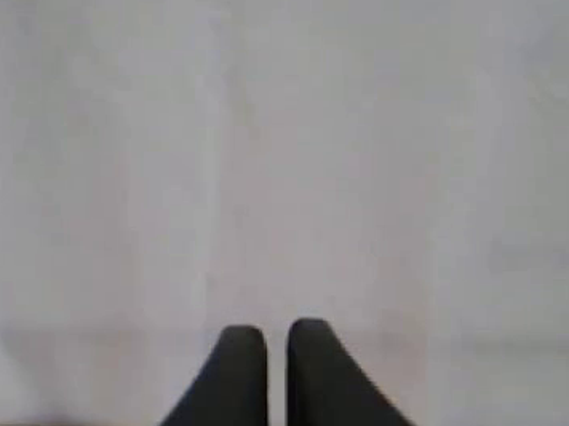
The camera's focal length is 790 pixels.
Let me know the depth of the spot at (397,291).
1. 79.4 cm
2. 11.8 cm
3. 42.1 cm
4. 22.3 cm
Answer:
1
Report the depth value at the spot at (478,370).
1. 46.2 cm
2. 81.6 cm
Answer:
2
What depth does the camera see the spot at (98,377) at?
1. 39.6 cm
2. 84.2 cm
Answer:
2
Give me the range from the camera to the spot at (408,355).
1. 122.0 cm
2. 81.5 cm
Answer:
2
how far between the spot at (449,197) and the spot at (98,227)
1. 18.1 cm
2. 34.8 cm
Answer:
2
